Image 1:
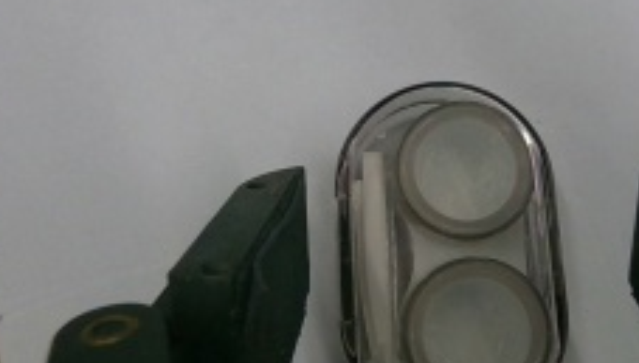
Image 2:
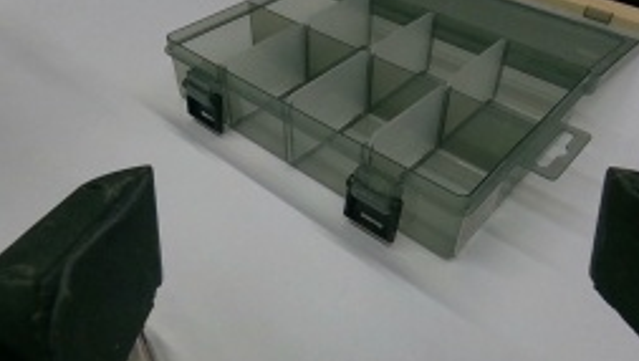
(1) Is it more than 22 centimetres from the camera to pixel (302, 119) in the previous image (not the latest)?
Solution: No
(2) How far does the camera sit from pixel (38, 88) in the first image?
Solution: 14.2 centimetres
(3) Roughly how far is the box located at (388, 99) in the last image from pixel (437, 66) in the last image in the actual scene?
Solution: 6.6 centimetres
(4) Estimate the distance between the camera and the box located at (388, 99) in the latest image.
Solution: 30.5 centimetres
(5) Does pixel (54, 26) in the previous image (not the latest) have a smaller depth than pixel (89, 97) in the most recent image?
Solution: Yes
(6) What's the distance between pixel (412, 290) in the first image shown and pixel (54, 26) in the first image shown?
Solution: 9.8 centimetres
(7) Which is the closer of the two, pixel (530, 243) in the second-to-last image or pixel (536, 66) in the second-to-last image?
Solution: Pixel (530, 243) in the second-to-last image
